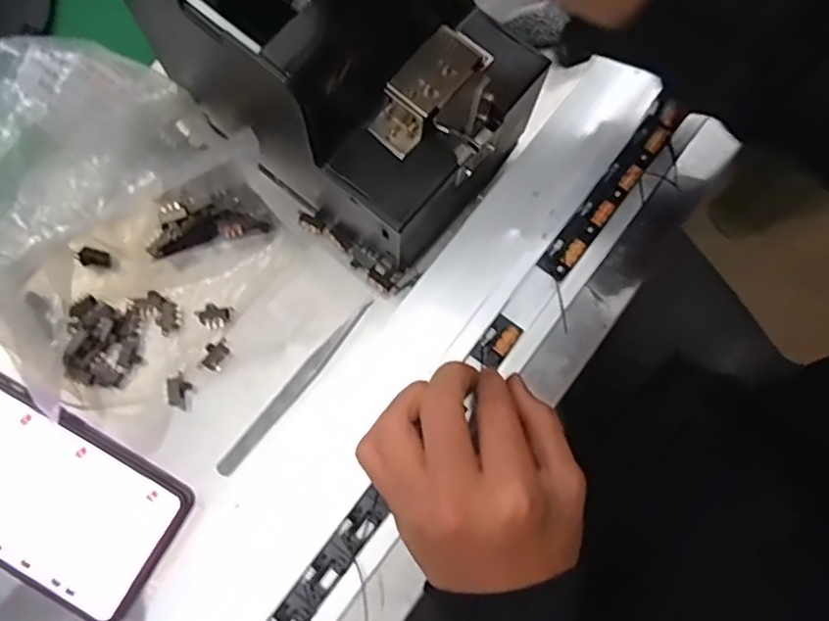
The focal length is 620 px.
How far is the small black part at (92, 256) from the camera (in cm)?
37.5
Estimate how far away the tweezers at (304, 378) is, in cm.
36.3
